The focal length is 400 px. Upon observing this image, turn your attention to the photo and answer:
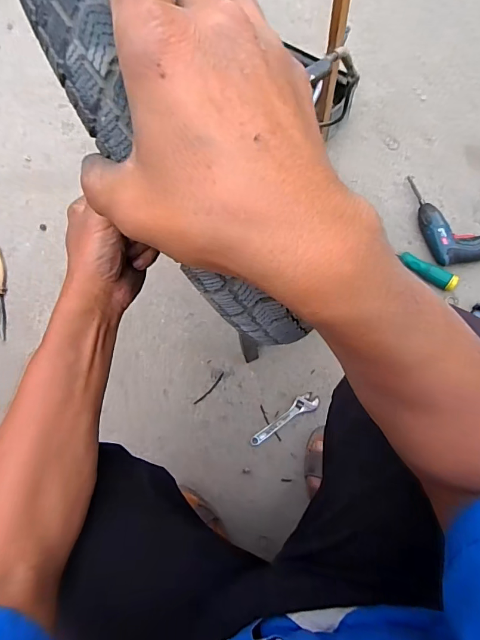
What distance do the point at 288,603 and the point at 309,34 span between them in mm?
980

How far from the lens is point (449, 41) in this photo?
80.3 cm

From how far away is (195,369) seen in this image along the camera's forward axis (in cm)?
73.9

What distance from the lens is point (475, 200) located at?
28.97 inches

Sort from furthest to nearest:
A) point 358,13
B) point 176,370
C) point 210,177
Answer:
point 358,13
point 176,370
point 210,177

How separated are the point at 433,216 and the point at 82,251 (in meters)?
0.615

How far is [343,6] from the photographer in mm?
512

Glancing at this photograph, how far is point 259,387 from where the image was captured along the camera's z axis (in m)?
0.719

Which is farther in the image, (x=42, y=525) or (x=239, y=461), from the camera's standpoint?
(x=239, y=461)

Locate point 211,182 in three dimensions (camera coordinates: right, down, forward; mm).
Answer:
(-10, -50, 148)

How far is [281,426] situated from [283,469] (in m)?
0.074

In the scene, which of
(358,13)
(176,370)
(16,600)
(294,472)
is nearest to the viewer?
(16,600)

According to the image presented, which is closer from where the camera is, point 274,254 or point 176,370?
point 274,254

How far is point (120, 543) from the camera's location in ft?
1.309

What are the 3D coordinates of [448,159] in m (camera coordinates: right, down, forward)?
(0.390, -0.299, 0.761)

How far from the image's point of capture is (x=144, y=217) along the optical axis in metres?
0.164

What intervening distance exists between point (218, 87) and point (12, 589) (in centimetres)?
34.8

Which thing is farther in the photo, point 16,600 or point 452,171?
point 452,171

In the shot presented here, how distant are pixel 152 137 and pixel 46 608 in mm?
352

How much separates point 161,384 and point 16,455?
0.429 m

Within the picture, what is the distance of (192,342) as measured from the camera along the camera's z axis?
74.9cm

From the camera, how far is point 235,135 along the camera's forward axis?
5.74 inches

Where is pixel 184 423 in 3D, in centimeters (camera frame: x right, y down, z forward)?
(-10.1, 19.0, 72.1)
